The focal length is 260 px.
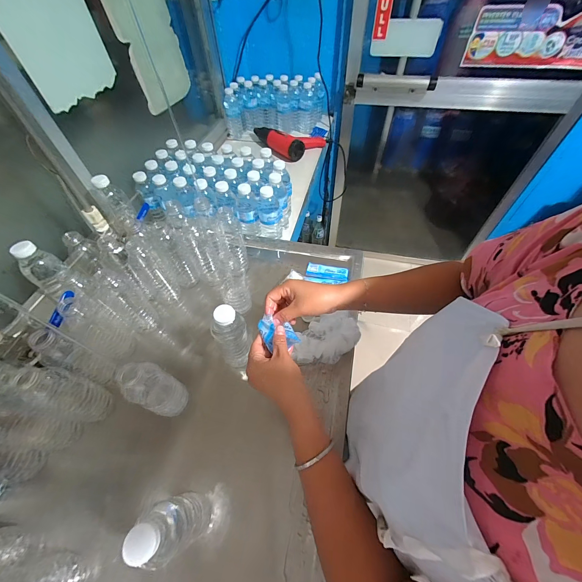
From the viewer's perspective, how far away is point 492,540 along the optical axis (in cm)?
15.7

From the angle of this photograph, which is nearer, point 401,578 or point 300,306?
point 401,578

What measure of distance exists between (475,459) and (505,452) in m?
0.02

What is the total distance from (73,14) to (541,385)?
3.023ft

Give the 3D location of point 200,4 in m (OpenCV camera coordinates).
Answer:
(-0.298, -0.945, 0.867)

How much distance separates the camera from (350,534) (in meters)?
0.26

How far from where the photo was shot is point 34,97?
48.1cm

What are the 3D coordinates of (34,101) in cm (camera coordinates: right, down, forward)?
(-46.9, -34.8, 48.1)

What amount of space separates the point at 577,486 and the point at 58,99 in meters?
0.87

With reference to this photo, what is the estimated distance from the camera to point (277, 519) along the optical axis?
1.297 ft

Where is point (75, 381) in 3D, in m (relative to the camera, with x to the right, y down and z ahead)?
(-0.358, 0.150, 0.436)

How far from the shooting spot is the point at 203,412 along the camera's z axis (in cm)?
48.3

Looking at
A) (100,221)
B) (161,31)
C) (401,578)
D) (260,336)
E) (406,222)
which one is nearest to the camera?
(401,578)

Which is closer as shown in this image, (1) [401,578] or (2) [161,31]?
(1) [401,578]

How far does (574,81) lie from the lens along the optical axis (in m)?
0.94

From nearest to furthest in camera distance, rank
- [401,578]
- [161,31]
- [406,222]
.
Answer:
1. [401,578]
2. [161,31]
3. [406,222]

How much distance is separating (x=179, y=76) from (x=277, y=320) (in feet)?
2.92

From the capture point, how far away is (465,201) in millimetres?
1900

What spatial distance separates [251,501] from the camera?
40.9 centimetres

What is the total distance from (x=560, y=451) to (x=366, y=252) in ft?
5.69

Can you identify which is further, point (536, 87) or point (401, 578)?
point (536, 87)

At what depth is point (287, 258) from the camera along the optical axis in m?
0.68

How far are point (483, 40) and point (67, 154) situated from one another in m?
1.30
